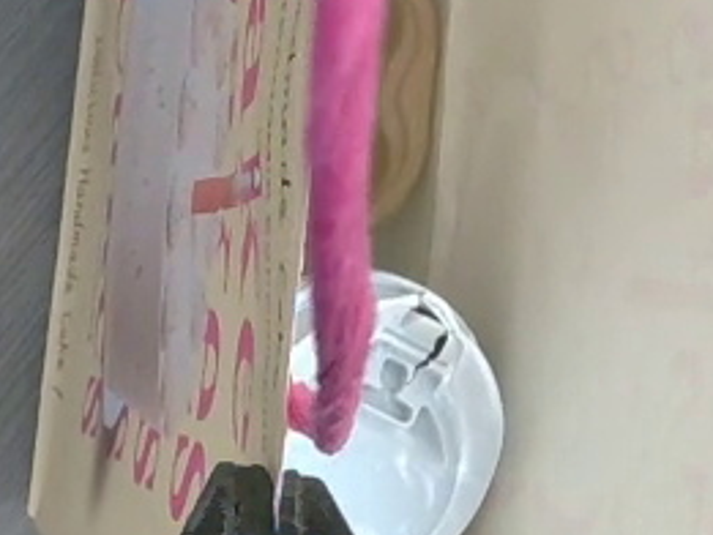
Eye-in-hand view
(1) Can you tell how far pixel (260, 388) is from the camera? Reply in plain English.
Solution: The distance between the lens and pixel (260, 388) is 13.3 cm.
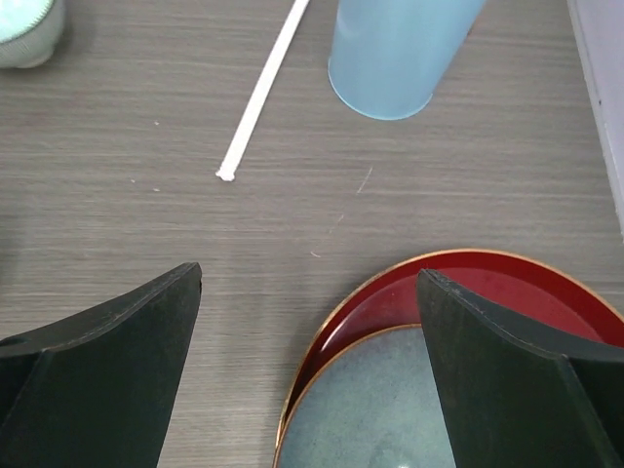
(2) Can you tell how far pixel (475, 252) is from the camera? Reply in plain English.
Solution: The distance between the lens and pixel (475, 252) is 29.5 cm.
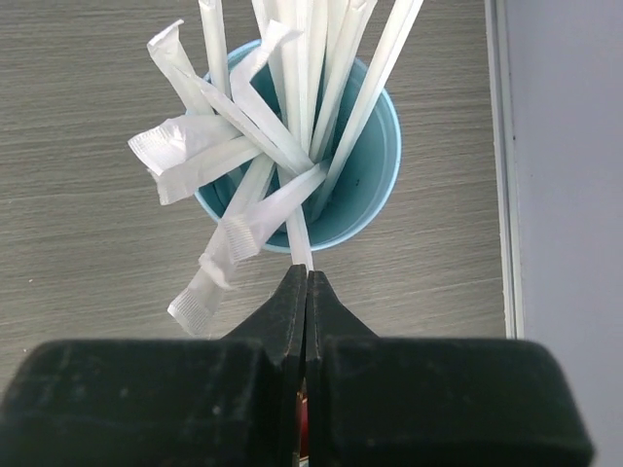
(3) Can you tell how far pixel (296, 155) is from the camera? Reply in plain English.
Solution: The distance between the lens and pixel (296, 155) is 17.0 cm.
